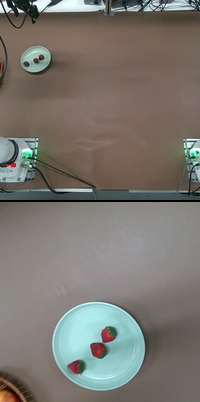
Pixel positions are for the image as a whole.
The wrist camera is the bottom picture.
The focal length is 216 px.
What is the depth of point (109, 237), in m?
0.422
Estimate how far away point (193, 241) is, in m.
0.401
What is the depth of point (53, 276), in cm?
45.9
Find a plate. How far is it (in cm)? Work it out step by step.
Pixel: (75, 335)
Endpoints: (52, 346), (144, 346)
Size in the image = 144 − 52 = 92 px
Actual size ≈ 19.7 cm
Depth = focal length × actual size ÷ size in the image = 216 × 19.7 ÷ 92 = 46.3 cm
